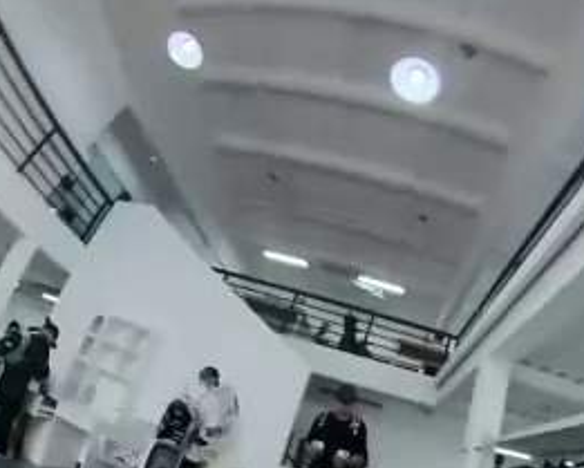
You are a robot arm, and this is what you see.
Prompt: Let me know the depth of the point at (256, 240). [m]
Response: About 7.250 meters.

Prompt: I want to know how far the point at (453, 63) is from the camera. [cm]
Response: Approximately 368.6 centimeters.

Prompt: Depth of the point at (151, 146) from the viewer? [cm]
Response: Roughly 613.7 centimeters from the viewpoint.

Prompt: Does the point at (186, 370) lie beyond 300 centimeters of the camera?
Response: Yes.

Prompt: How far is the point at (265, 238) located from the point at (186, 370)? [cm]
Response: 379.4 centimeters or so.

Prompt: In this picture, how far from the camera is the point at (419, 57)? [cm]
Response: 383.3 centimeters.

